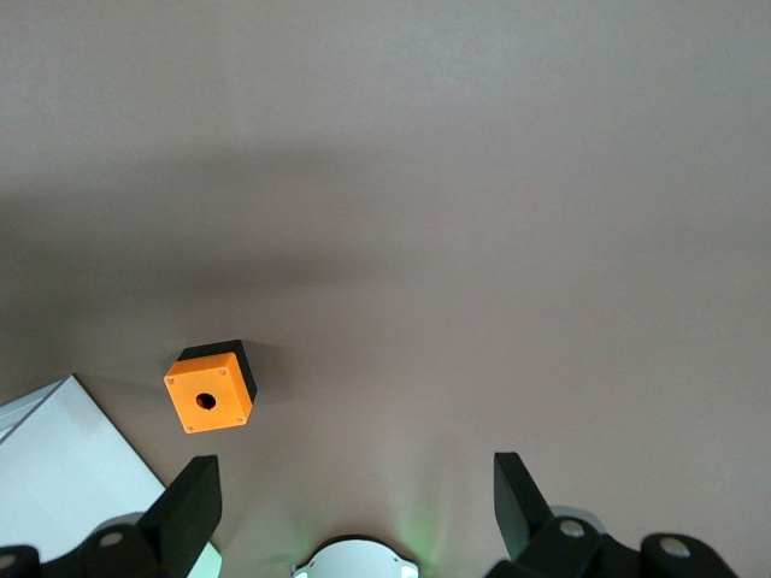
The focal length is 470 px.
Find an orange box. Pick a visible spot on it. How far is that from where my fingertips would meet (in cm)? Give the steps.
Where the fingertips would meet: at (357, 460), depth ≈ 16.4 cm
Orange box: at (210, 382), depth ≈ 50.2 cm
Ahead = object depth - fingertip depth = 50.2 - 16.4 = 33.8 cm
Right of the fingertips ≈ -18.1 cm
Down from the fingertips ≈ 3.9 cm
Straight-line distance = √(ahead² + right² + down²) = √(33.8² + (-18.1)² + 3.9²) = 38.5 cm
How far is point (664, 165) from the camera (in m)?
0.499
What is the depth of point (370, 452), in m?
0.628
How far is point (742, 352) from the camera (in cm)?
59.4
